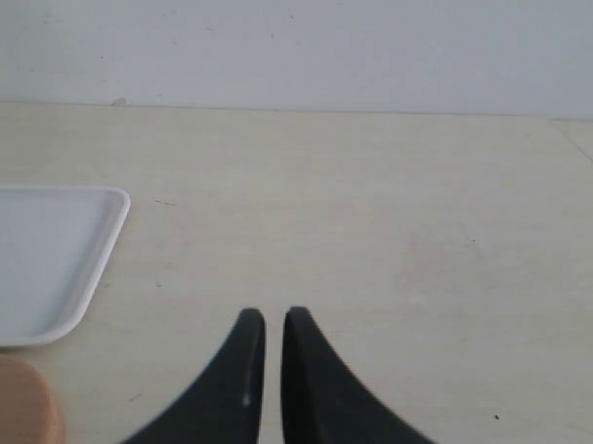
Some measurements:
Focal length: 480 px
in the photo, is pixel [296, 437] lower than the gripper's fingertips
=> yes
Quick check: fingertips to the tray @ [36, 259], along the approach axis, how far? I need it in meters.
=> 0.265
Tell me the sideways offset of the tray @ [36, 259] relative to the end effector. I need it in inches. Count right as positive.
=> -7.8
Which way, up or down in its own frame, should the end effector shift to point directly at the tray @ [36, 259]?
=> down
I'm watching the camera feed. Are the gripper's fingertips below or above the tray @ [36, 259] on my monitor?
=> below
